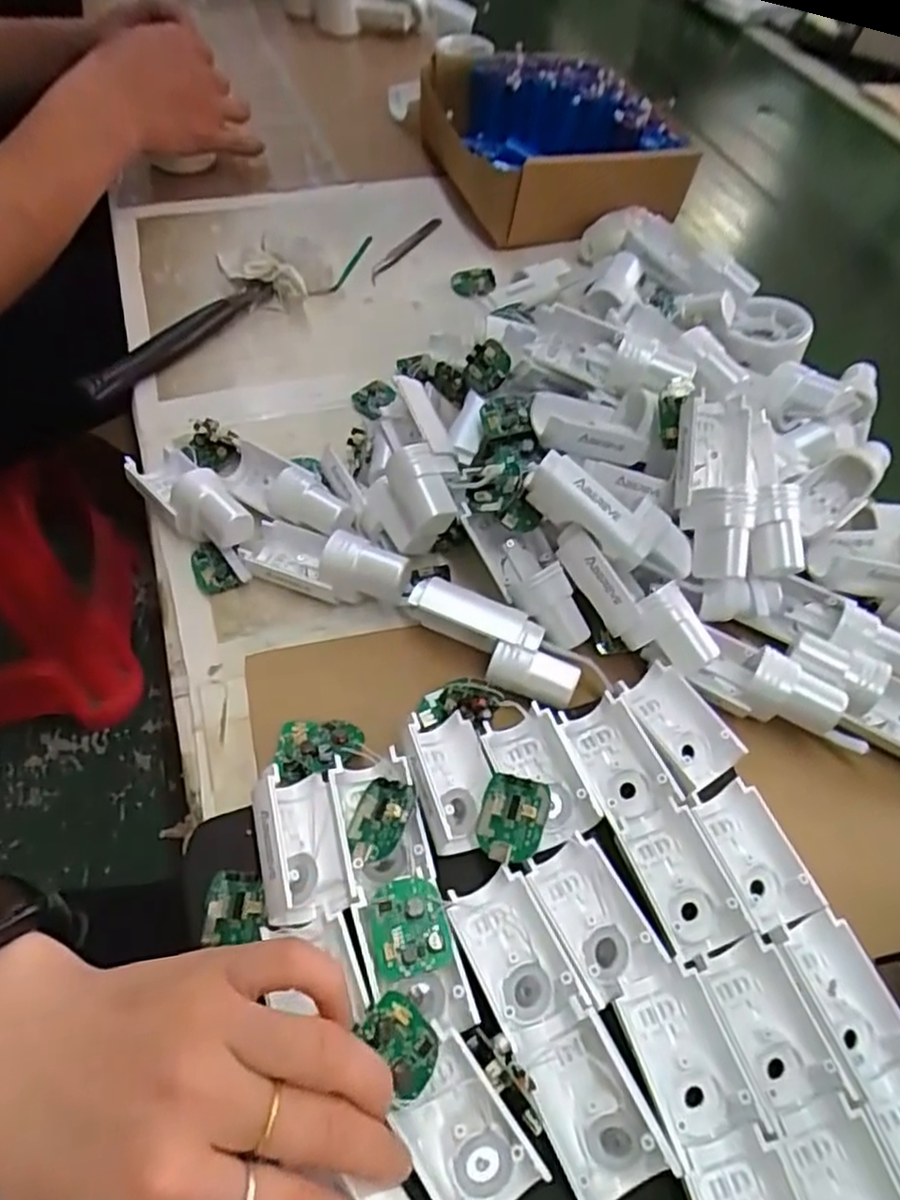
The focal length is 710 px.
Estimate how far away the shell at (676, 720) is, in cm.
33.7
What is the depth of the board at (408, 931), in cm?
26.9
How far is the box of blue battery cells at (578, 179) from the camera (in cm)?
65.2
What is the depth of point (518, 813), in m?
0.288
